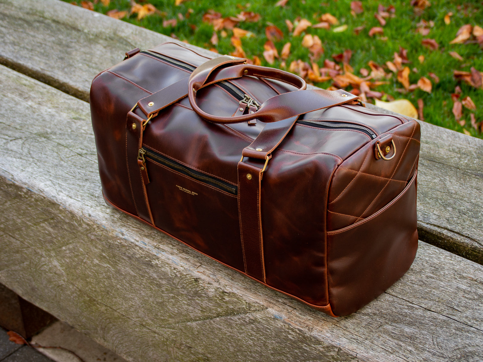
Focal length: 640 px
Range to the top zipper of bag near x=256, y=104?
=> About 110.3 centimetres
Guess how far the front pocket zipper near x=187, y=171 is from the lens.
=> About 108.3 centimetres
How far from the camera would you say the brown leather duffel bag near x=262, y=173 is?
=> About 99.4 centimetres
Tell me which of the surface at x=9, y=167 and the surface at x=174, y=117 sits nearer to the lens.
=> The surface at x=174, y=117
Could you work out the distance between the front pocket zipper near x=187, y=171 and the brown leather duffel bag near x=262, y=173?
=> About 15.2 centimetres
If I drew a straight line from the surface at x=174, y=117 to the top zipper of bag near x=256, y=104, how long would it be?
=> About 14.5 centimetres
How far is the surface at x=248, y=287 from me, looking through this camera?
=> About 112.3 centimetres
